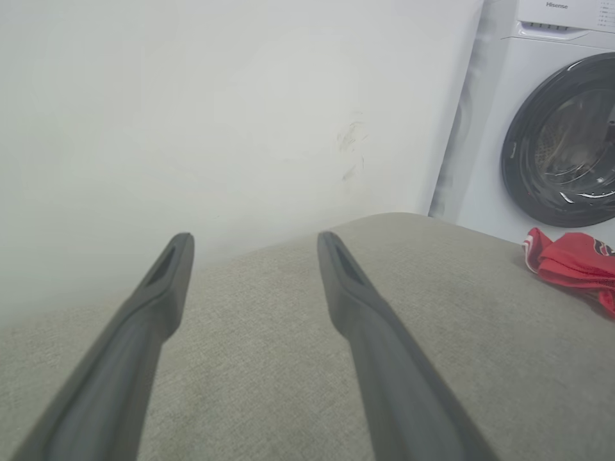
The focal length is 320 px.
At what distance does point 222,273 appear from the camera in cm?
34.4

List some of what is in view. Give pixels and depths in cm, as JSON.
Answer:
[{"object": "Hisense washing machine", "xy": [498, 129], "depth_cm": 91.3}]

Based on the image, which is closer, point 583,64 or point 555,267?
point 555,267

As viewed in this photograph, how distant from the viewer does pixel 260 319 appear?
0.267 m

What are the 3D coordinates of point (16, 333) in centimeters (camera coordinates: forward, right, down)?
(22.7, -23.7, 8.6)

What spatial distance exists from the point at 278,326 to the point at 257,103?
413 mm

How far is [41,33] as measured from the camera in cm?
30.0

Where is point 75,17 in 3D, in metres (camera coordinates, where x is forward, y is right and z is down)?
(0.317, -0.268, -0.249)

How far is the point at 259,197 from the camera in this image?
61.0 cm

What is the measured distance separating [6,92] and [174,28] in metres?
0.222

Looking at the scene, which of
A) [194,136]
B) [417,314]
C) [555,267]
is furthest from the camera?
[194,136]

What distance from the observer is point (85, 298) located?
16.97 inches

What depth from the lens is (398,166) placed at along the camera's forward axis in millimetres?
892

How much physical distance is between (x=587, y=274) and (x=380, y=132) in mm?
533

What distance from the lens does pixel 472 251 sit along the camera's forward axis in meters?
0.461

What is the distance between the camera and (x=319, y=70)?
607 millimetres

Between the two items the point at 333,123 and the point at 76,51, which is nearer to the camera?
the point at 76,51

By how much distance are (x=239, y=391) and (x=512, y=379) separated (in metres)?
0.192
